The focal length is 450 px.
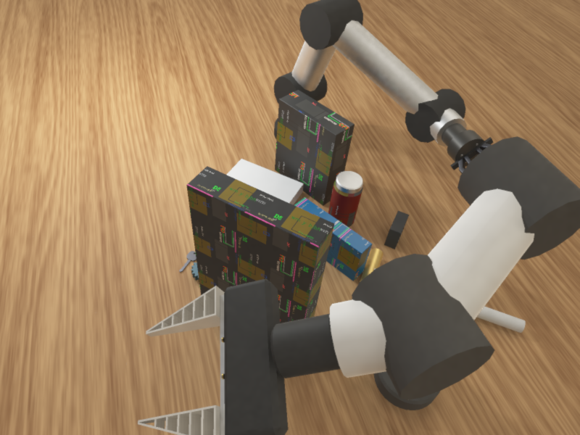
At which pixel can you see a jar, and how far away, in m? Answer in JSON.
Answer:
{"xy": [346, 197], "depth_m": 0.924}

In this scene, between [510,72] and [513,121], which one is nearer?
[513,121]

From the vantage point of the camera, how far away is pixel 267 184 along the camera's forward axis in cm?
103.9

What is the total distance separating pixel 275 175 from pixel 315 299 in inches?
16.20

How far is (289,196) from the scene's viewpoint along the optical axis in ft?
3.336

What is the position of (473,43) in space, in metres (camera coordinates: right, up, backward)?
(0.678, 0.641, -1.665)

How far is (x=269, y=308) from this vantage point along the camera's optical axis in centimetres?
43.0

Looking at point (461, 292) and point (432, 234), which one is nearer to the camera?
point (461, 292)

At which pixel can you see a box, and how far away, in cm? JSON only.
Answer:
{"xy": [257, 241], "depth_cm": 64.3}

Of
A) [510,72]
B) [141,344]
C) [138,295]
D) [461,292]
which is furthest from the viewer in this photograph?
[510,72]

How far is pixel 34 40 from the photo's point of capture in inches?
57.16

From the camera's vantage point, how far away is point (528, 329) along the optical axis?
0.862m

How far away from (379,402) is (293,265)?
30.0 centimetres

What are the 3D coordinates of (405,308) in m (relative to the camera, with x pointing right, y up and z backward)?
(0.092, -0.073, -0.360)

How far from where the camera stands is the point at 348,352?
37.3 cm

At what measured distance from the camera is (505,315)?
85.1 centimetres

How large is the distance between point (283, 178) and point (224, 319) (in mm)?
644

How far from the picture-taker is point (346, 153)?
97.5 centimetres

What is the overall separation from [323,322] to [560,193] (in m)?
0.238
